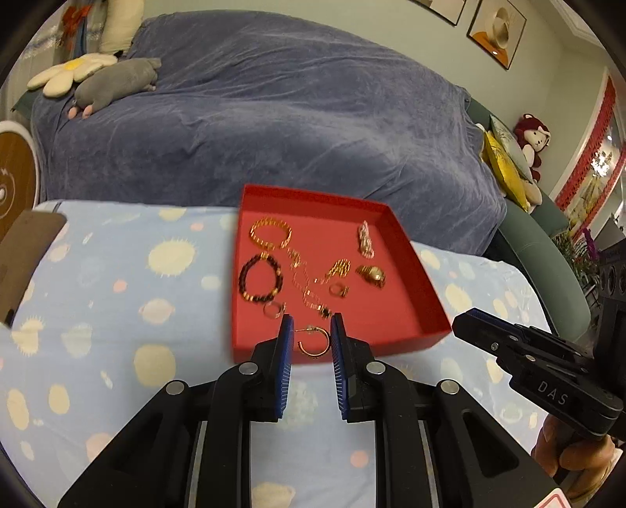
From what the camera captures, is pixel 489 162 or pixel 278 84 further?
pixel 489 162

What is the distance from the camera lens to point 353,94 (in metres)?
0.909

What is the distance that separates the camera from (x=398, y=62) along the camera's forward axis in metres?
0.948

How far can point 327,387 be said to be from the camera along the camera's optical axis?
22.1 centimetres

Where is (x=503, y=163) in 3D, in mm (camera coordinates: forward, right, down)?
(1002, 1103, -582)

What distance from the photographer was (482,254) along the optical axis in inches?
40.88

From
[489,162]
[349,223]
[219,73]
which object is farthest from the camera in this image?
[489,162]

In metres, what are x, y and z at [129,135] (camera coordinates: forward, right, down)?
(0.532, -0.599, -0.412)

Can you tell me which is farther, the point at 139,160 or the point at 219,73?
the point at 219,73

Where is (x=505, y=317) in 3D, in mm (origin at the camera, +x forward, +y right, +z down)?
(380, 397, 113)

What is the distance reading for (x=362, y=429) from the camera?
198mm

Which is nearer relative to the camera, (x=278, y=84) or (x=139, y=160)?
(x=139, y=160)

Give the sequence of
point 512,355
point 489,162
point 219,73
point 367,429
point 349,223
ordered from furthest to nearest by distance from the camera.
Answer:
1. point 489,162
2. point 219,73
3. point 349,223
4. point 367,429
5. point 512,355

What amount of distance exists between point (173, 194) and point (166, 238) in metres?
0.536

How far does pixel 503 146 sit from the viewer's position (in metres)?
1.063

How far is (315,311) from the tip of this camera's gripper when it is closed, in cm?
15.1

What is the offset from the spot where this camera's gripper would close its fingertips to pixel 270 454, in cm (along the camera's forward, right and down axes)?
(3.2, -3.8, 13.5)

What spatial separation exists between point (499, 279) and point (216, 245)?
60.1 cm

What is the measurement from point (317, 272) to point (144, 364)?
237 millimetres

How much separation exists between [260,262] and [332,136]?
0.603 meters

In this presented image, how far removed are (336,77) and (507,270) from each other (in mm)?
1033

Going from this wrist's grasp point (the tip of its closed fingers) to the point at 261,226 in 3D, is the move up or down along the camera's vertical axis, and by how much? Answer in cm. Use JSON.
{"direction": "up", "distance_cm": 8.8}

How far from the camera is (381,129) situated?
3.012 ft

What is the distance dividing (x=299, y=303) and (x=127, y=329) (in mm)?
200

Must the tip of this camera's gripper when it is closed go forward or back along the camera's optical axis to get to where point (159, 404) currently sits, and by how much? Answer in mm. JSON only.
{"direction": "back", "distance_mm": 81}

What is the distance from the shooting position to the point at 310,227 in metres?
0.376

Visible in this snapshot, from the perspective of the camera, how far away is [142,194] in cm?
66.1
